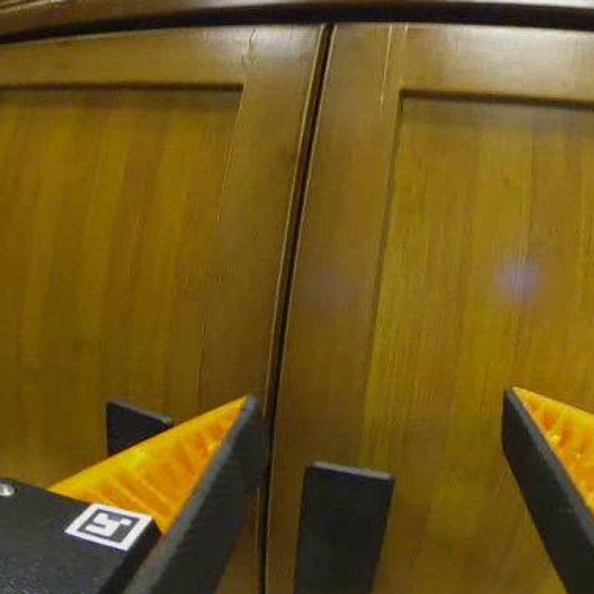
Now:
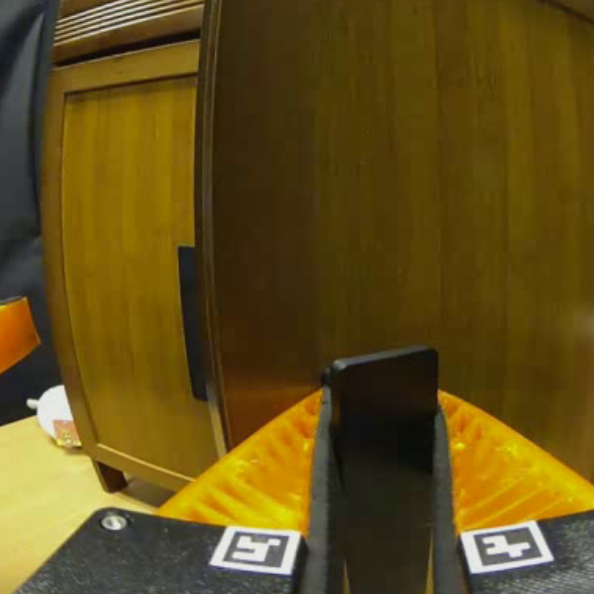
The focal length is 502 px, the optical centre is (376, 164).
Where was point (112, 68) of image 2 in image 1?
[52, 57]
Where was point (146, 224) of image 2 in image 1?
[60, 322]
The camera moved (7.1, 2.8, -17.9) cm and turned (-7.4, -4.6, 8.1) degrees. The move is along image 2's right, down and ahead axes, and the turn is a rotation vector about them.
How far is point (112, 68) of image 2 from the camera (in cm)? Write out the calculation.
Same point in image 1: (52, 57)
Lens distortion: too large to triangulate
Depth ≈ 44.9 cm
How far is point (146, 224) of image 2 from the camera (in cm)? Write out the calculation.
Same point in image 1: (60, 322)
Lens distortion: too large to triangulate
Depth ≈ 43.5 cm
